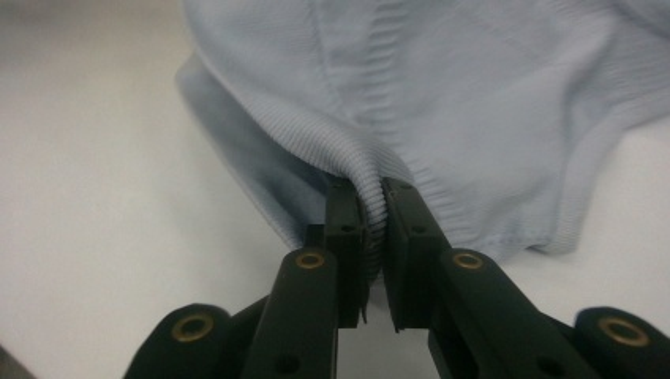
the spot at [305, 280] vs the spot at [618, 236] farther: the spot at [618, 236]
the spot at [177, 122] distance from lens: 18.6 cm
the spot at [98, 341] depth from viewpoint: 13.0 cm
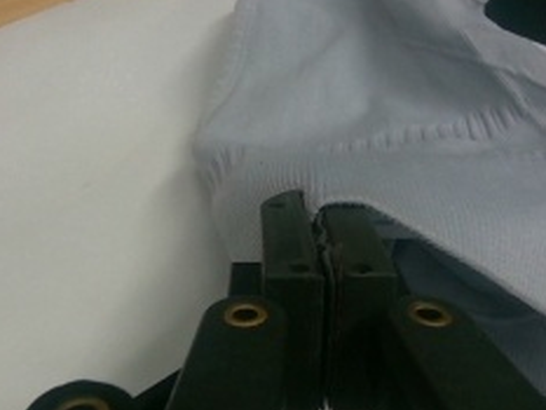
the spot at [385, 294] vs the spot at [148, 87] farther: the spot at [148, 87]
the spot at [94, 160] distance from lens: 24.2 cm
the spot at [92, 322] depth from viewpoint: 18.5 cm
